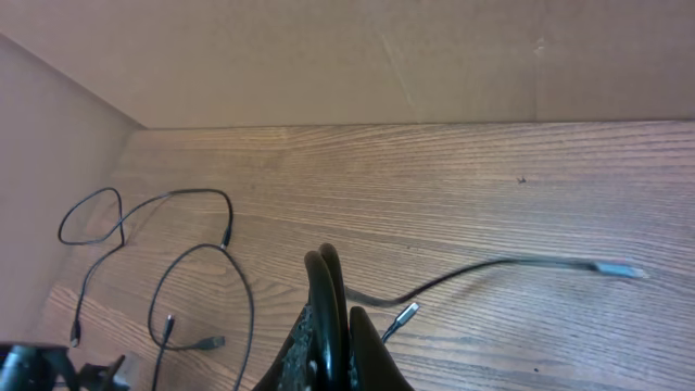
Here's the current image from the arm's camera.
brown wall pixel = (325,54)
